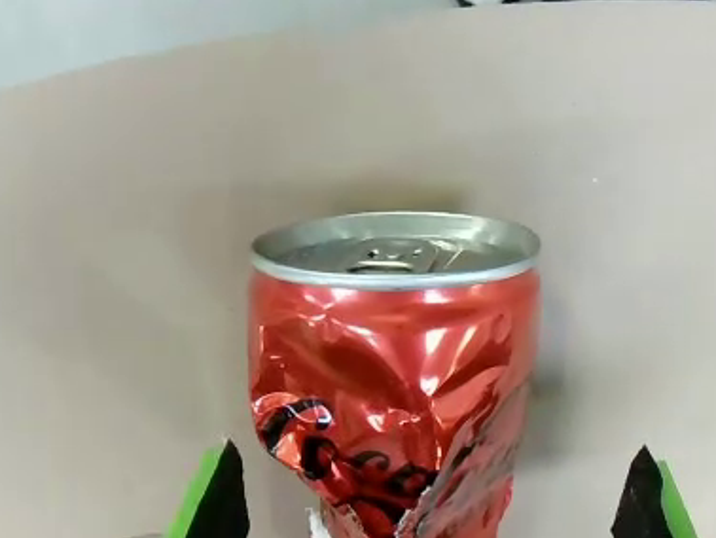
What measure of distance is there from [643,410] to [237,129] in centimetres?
12.2

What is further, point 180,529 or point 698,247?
point 698,247

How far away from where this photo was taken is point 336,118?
144mm

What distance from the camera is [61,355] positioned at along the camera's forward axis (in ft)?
0.522

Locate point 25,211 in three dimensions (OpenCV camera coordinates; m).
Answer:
(-0.078, -0.014, 0.148)

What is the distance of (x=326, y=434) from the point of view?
11.2cm

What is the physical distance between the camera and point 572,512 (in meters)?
0.175

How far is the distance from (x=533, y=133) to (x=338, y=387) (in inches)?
2.87

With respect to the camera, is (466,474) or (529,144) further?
(529,144)

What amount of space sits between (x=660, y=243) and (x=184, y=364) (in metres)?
0.117

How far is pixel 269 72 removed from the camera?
5.52 inches

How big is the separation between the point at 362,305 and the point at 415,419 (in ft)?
0.068

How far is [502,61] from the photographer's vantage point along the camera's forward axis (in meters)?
0.140

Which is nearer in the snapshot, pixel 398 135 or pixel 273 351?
pixel 273 351

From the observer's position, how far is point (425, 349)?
0.344 feet

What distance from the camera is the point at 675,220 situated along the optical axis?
150mm

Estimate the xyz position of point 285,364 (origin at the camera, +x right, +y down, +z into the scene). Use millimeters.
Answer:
(-12, 16, 112)

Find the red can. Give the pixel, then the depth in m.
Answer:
(391, 391), 0.107 m
